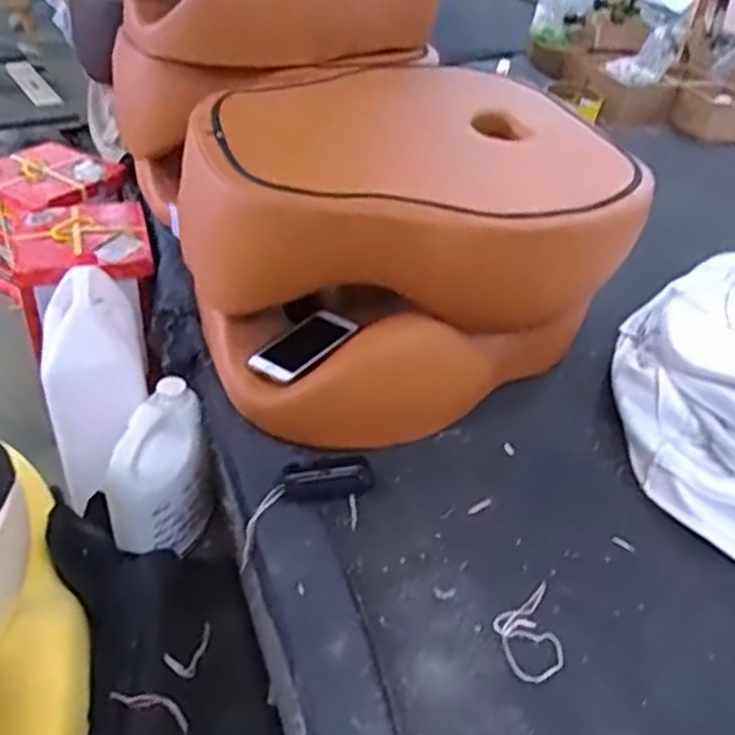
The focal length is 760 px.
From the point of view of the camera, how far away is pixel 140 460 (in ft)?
3.532

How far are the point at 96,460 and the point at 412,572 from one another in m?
0.628

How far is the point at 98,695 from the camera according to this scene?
976 mm

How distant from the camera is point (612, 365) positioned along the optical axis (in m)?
1.139

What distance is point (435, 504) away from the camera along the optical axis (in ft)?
3.054

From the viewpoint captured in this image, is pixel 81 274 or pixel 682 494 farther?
pixel 81 274

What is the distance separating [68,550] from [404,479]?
534mm

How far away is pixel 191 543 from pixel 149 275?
19.79 inches

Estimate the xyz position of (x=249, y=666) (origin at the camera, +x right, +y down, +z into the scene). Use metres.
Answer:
(-0.161, 0.409, 1.041)

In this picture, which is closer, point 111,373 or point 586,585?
point 586,585

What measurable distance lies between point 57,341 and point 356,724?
27.68 inches

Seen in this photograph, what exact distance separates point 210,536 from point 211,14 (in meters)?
0.854

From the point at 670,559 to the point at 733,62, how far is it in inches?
72.52

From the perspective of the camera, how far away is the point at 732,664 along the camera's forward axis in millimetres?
787

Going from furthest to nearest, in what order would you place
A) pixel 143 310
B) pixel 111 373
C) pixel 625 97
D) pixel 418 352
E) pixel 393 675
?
1. pixel 625 97
2. pixel 143 310
3. pixel 111 373
4. pixel 418 352
5. pixel 393 675

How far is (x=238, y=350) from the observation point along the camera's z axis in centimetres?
107.1

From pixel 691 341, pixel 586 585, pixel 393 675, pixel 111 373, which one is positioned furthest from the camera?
pixel 111 373

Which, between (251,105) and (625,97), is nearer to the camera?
(251,105)

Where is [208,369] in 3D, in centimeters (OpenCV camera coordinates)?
(-23.4, 0.4, 112.4)

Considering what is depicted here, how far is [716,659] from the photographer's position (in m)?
0.791

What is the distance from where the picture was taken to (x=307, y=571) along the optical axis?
0.847 m

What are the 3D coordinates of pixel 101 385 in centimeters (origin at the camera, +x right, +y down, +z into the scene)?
(-42.0, 2.9, 120.0)

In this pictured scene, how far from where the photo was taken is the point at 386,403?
0.956 meters
